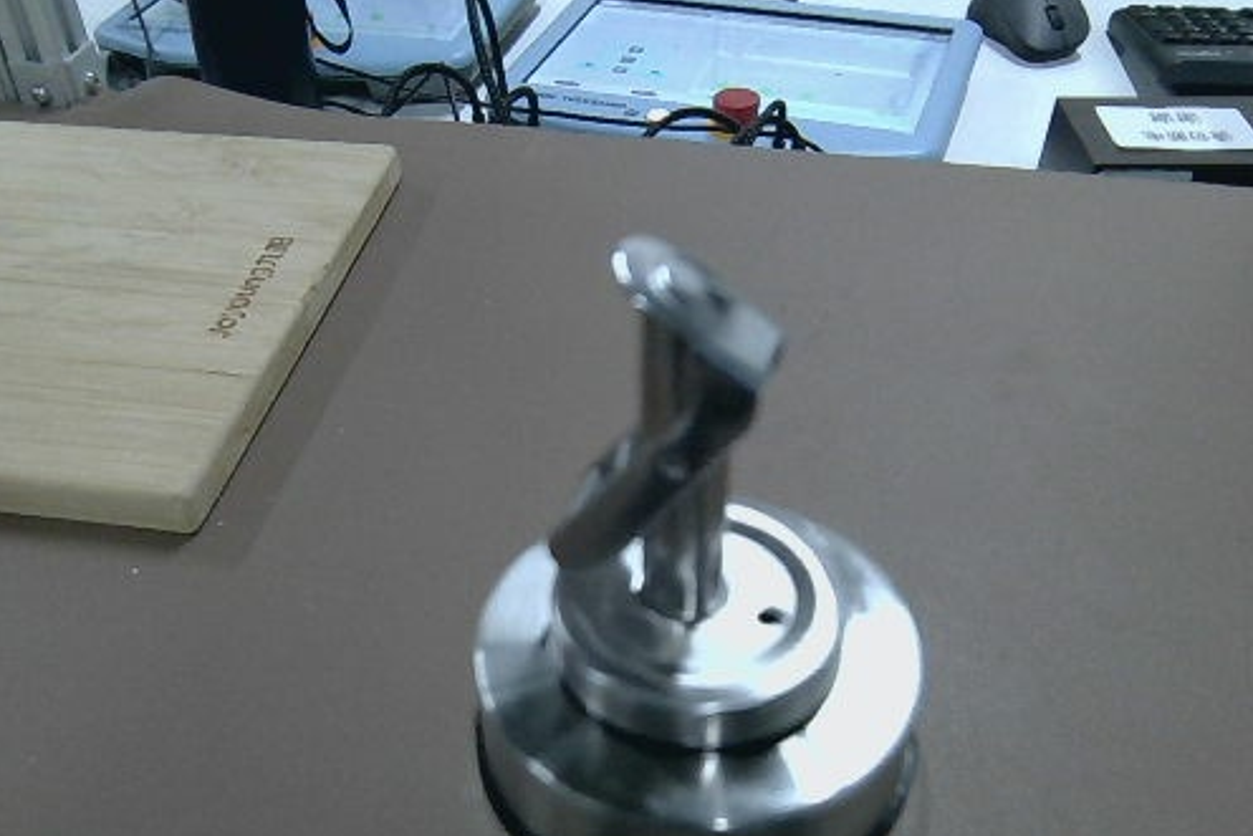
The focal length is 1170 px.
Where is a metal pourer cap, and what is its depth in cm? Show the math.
Location: (701, 668)
Edge pixels: (548, 540), (921, 675)
Apparent size = √((921 - 548)² + (675 - 540)²) = 397 px
Actual size ≈ 4.4 cm
Distance = focal length × actual size / apparent size = 1170 × 4.4 / 397 = 13.0 cm
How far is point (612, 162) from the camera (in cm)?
54.8
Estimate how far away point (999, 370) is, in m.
0.435
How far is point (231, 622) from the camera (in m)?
0.355
